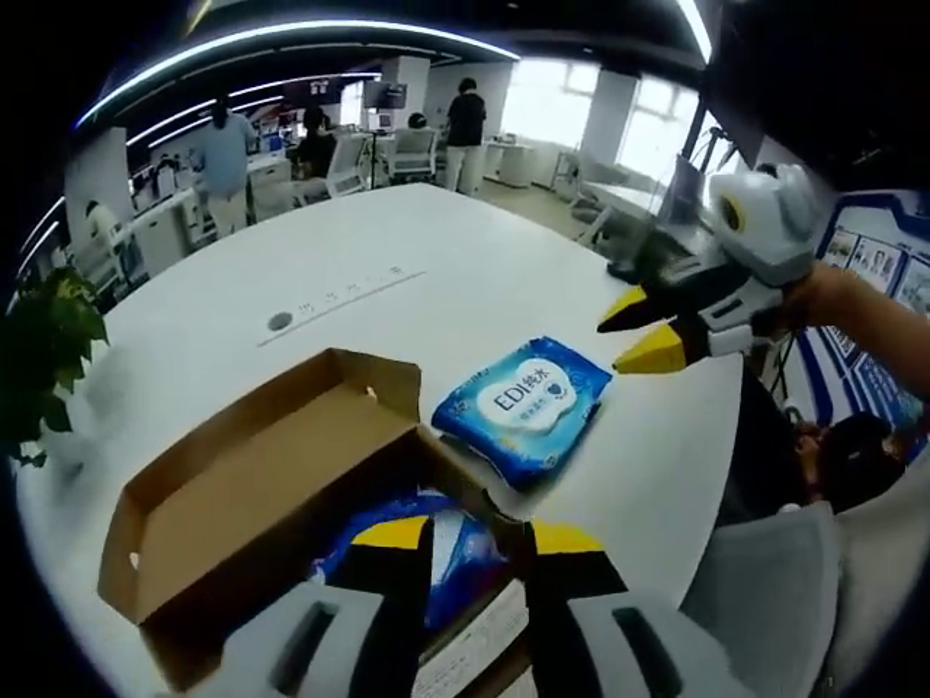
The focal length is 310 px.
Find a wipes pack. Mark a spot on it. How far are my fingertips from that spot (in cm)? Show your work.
Where the fingertips would meet: at (473, 496), depth ≈ 12.4 cm
Wipes pack: at (525, 407), depth ≈ 28.0 cm
Forward = object depth - fingertip depth = 28.0 - 12.4 = 15.6 cm
Right of the fingertips ≈ 4.5 cm
Down from the fingertips ≈ -2.4 cm
Distance = √(forward² + right² + down²) = √(15.6² + 4.5² + (-2.4)²) = 16.4 cm
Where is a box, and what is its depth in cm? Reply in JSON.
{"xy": [272, 447], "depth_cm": 21.4}
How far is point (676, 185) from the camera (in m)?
0.603
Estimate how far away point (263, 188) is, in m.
1.723
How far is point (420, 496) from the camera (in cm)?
20.6
